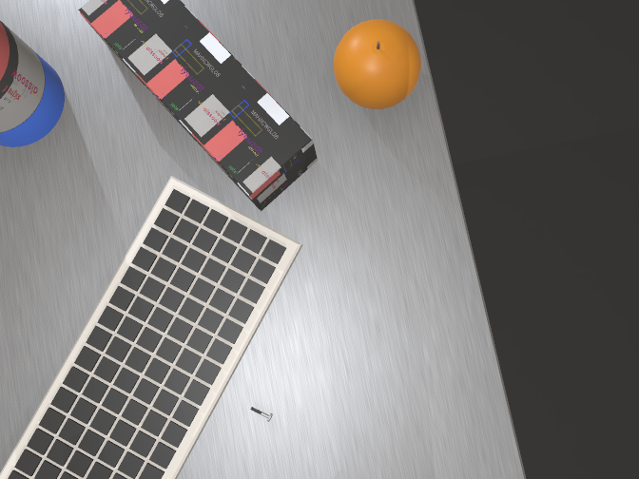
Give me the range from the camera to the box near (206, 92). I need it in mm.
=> 568
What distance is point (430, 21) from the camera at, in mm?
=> 1618
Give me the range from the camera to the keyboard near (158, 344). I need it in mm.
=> 592
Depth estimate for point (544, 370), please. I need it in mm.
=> 1484
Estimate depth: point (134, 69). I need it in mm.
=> 574
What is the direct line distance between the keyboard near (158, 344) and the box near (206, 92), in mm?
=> 213
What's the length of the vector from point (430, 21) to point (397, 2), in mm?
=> 1037
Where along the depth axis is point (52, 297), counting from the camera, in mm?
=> 618
